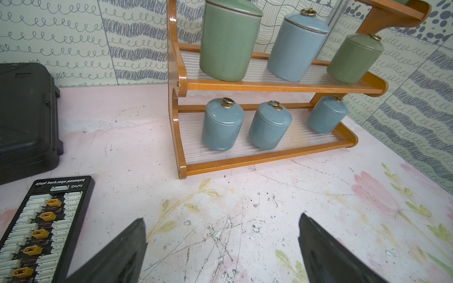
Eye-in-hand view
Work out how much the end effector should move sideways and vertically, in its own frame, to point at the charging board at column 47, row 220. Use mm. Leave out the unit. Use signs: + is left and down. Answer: [221, 89]
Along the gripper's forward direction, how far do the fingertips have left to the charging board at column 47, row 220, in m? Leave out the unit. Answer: 0.071
